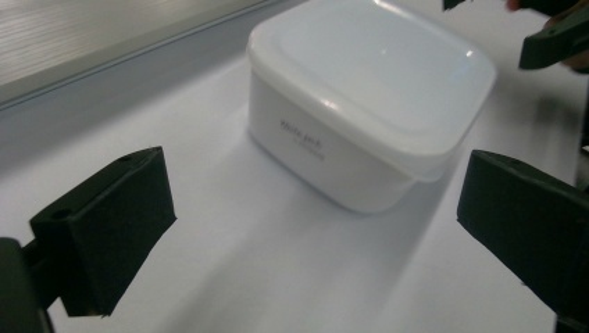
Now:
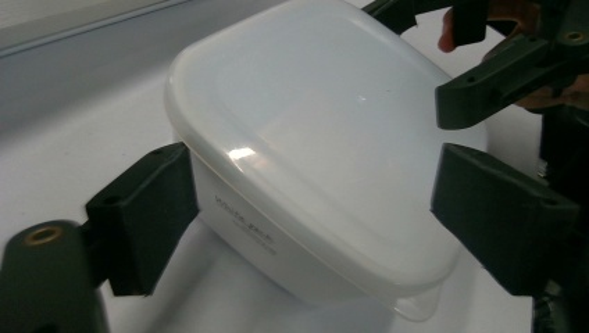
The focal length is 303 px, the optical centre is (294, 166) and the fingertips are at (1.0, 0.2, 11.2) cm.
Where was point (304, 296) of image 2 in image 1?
[352, 203]
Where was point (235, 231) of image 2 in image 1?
[293, 148]
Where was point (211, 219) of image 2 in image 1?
[274, 145]
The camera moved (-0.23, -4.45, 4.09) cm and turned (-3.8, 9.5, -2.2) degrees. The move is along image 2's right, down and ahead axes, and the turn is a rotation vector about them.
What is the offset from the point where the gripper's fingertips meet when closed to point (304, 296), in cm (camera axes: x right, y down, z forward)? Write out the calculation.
In image 1: (352, 203)
Lens distortion: small
Corrected for the turn = (352, 203) rotated by (3.8, -9.5, 2.2) degrees = (300, 183)
Disparity in y = 183 - 296 = -113 px
Pixels from centre = 183 - 166 = 17 px
Depth = (focal length * move down - pixels from centre * move ahead) / disparity = (303 * (-4.45) - 17 * 4.09) / (-113) = (-1348.35 - 69.53) / (-113) = -1417.88 / (-113) = 12.5 cm
Right of the camera = (x - centre x) * depth / focal length = (304 - 294) * 12.5 / 303 = 0.4 cm
Down from the camera = (y - centre y) * depth / focal length = (296 - 166) * 12.5 / 303 = 5.4 cm
Offset = (right, down, depth) - fingertips = (0.4, 5.4, 12.5) - (1.0, 0.2, 11.2) = (-0.6, 5.2, 1.3) cm
Between the fingers? no
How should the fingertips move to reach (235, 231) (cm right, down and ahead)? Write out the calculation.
In image 1: (293, 148)
Lens distortion: small
Corrected for the turn = (293, 148) rotated by (3.8, -9.5, 2.2) degrees = (243, 126)
Disparity in y = 126 - 231 = -105 px
Pixels from centre = 126 - 166 = -40 px
Depth = (focal length * move down - pixels from centre * move ahead) / disparity = (303 * (-4.45) - (-40) * 4.09) / (-105) = (-1348.35 - (-163.6)) / (-105) = -1184.75 / (-105) = 11.3 cm
Right of the camera = (x - centre x) * depth / focal length = (235 - 294) * 11.3 / 303 = -2.2 cm
Down from the camera = (y - centre y) * depth / focal length = (231 - 166) * 11.3 / 303 = 2.4 cm
Offset = (right, down, depth) - fingertips = (-2.2, 2.4, 11.3) - (1.0, 0.2, 11.2) = (-3.2, 2.2, 0.1) cm
Between the fingers? no
